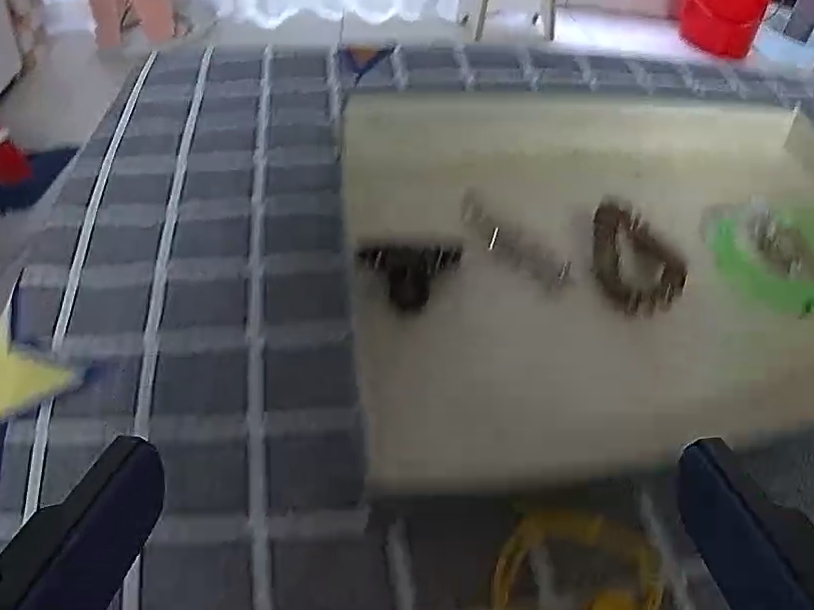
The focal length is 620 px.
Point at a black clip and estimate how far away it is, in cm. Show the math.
Pixel: (409, 270)
Endpoints: (408, 313), (409, 244)
Size in the image = √((409 − 408)² + (313 − 244)²) = 69 px
Physical size ≈ 2.7 cm
Distance = focal length × physical size ÷ size in the image = 620 × 2.7 ÷ 69 = 24.3 cm
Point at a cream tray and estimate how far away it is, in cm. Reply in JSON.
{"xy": [614, 411], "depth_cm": 21.5}
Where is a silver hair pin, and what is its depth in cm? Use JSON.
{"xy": [519, 245], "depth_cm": 27.2}
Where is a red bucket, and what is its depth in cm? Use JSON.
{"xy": [729, 0], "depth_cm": 161.9}
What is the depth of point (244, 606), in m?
0.162
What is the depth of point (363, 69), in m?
0.389
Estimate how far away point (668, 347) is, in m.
0.237
